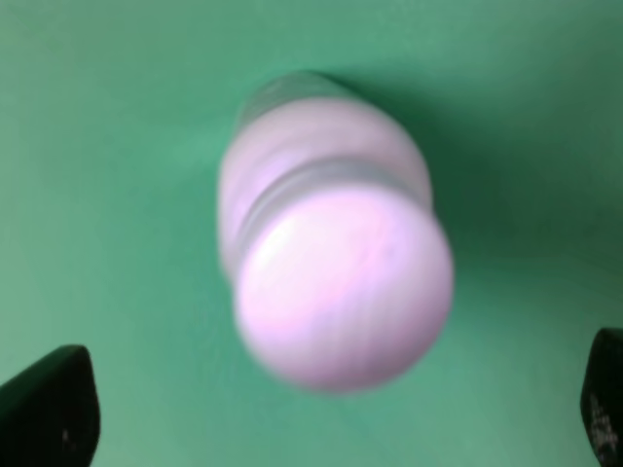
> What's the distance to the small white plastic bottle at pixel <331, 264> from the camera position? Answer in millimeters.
Its depth is about 115 millimetres.
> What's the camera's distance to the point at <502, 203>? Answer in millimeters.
Roughly 276 millimetres from the viewpoint.
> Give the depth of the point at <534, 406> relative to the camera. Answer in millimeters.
It's 308 millimetres away.
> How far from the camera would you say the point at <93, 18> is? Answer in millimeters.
Roughly 238 millimetres from the viewpoint.
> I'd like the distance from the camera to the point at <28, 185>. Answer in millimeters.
I'd estimate 253 millimetres.
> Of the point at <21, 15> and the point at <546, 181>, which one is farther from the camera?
Farther: the point at <546, 181>
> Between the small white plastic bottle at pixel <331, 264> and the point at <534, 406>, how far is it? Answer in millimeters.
Straight line: 239 millimetres.
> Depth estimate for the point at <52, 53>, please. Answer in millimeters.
Estimated at 240 millimetres.
